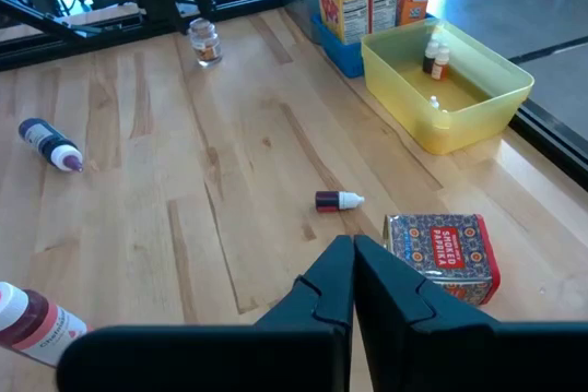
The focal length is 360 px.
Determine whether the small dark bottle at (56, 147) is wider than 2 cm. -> Yep.
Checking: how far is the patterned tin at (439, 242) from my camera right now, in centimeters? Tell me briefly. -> In this image, the depth of the patterned tin at (439, 242) is roughly 28.2 cm.
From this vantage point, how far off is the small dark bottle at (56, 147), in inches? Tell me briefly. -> In camera coordinates, the small dark bottle at (56, 147) has a depth of 15.7 in.
